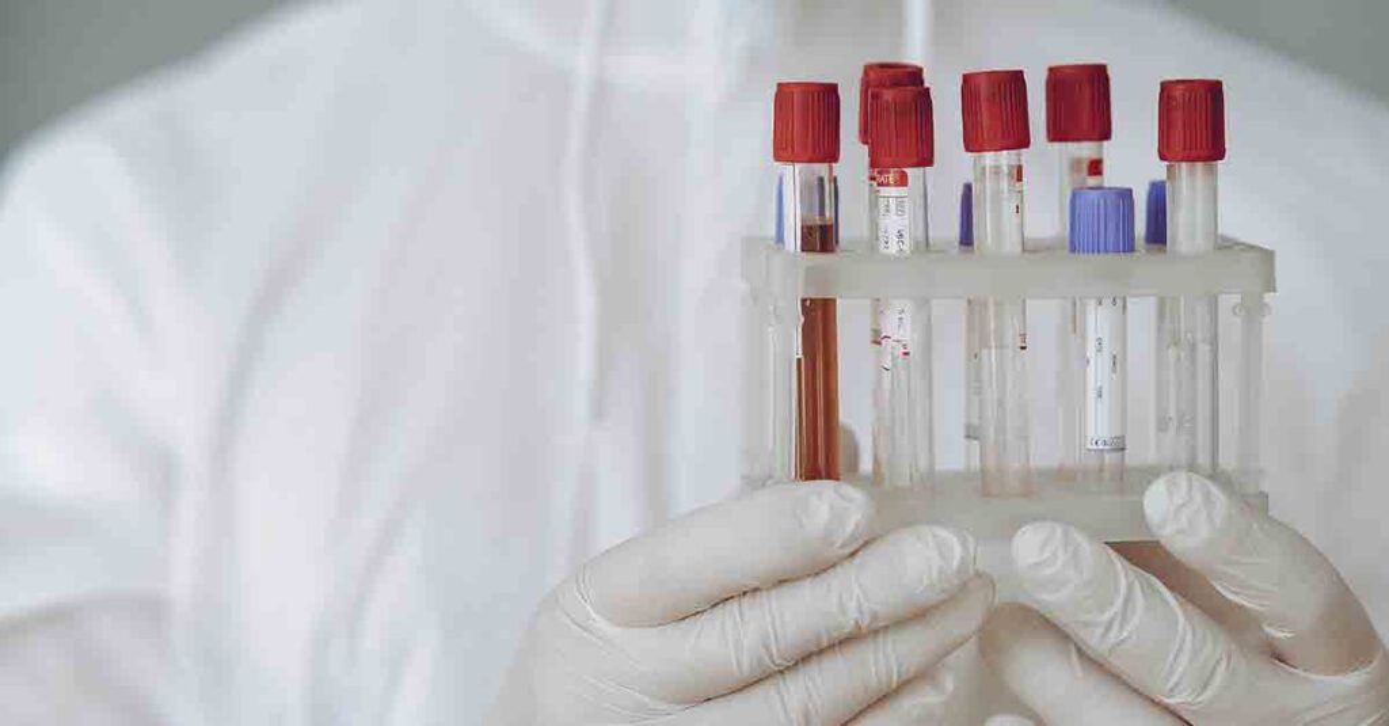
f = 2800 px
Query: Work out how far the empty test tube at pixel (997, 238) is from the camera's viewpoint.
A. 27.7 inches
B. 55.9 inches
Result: A.
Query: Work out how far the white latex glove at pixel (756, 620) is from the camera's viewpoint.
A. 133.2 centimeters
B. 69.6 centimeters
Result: B.
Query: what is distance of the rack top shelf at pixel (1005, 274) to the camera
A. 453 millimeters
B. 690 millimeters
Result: B.
